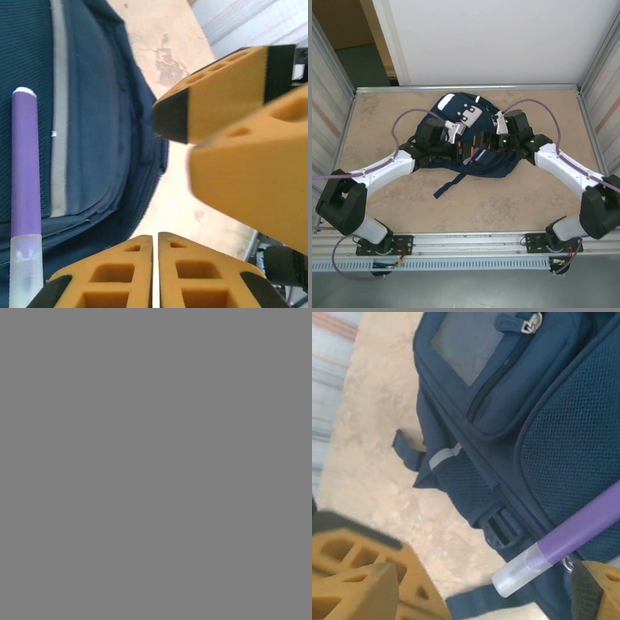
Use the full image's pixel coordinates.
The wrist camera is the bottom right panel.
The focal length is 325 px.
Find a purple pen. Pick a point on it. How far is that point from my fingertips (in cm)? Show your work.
Where the fingertips would meet: at (486, 577), depth ≈ 9.4 cm
Purple pen: at (609, 511), depth ≈ 16.6 cm
Forward = object depth - fingertip depth = 16.6 - 9.4 = 7.2 cm
Right of the fingertips ≈ 6.4 cm
Down from the fingertips ≈ -0.7 cm
Distance = √(forward² + right² + down²) = √(7.2² + 6.4² + (-0.7)²) = 9.7 cm
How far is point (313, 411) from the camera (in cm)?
64.5
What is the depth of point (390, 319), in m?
0.541
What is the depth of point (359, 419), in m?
0.561
